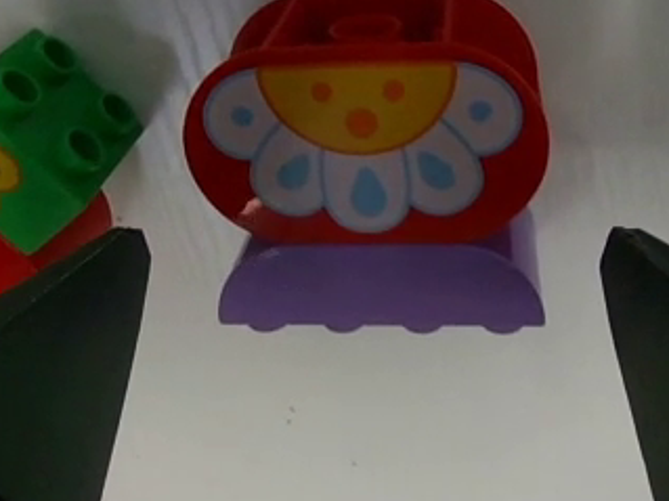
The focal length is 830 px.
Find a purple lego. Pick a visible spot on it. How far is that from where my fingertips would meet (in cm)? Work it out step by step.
Where the fingertips would meet: at (370, 256), depth ≈ 14.9 cm
Purple lego: at (340, 288), depth ≈ 15.5 cm
Forward = object depth - fingertip depth = 15.5 - 14.9 = 0.6 cm
Right of the fingertips ≈ -0.6 cm
Down from the fingertips ≈ 0.7 cm
Distance = √(forward² + right² + down²) = √(0.6² + (-0.6)² + 0.7²) = 1.1 cm
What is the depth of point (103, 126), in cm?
16.6
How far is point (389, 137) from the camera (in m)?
0.14
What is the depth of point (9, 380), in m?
0.10
